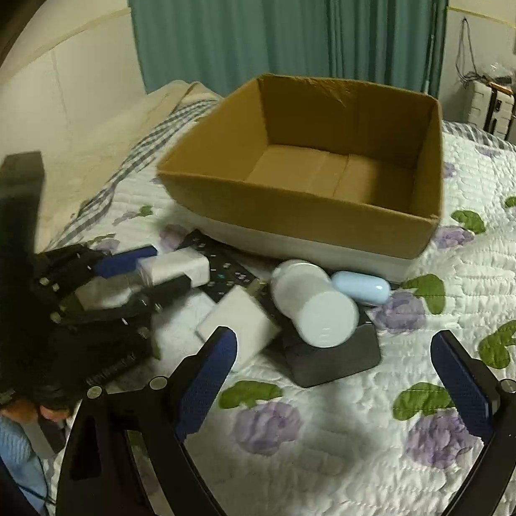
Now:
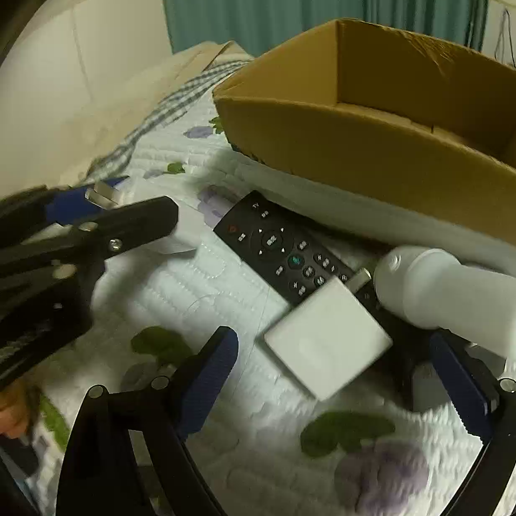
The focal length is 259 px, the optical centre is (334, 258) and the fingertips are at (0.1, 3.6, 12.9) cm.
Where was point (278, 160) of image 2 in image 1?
[201, 211]
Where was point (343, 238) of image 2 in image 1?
[257, 258]
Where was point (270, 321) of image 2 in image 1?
[202, 319]
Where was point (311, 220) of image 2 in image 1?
[233, 247]
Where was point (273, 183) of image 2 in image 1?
[204, 224]
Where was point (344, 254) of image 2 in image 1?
[258, 269]
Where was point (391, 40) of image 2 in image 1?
[301, 88]
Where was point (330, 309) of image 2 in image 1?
[228, 309]
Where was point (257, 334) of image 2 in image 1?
[195, 328]
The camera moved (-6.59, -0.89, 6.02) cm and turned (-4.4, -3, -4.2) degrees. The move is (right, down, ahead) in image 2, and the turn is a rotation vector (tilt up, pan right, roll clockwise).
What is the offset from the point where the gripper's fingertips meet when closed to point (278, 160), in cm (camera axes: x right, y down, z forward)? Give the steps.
In image 1: (201, 211)
Lens distortion: too large to triangulate
Depth ≈ 13.0 cm
Right of the camera ≈ -3.0 cm
Down from the camera ≈ -5.2 cm
Offset = (right, down, depth) − fingertips = (-3.0, -5.2, 13.0) − (0.1, 3.6, 12.9) = (-3.1, -8.8, 0.1) cm
Would closing now pinch that exact spot? no
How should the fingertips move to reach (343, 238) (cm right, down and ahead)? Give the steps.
In image 1: (257, 258)
Lens distortion: small
Corrected for the turn = (257, 258) rotated by (4.4, 3, 4.2) degrees = (272, 233)
Disparity in x = 272 − 343 = -71 px
Pixels from centre = 272 − 334 = -62 px
Depth = (focal length × move right − pixels from centre × move ahead) / disparity = (259 × (-6.59) − (-62) × 6.02) / (-71) = (-1706.81 − (-373.24)) / (-71) = -1333.57 / (-71) = 18.8 cm
Right of the camera = (x − centre x) × depth / focal length = (343 − 334) × 18.8 / 259 = 0.7 cm
Down from the camera = (y − centre y) × depth / focal length = (238 − 258) × 18.8 / 259 = -1.5 cm
Offset = (right, down, depth) − fingertips = (0.7, -1.5, 18.8) − (0.1, 3.6, 12.9) = (0.6, -5.1, 5.9) cm
Would closing now pinch that exact spot? no
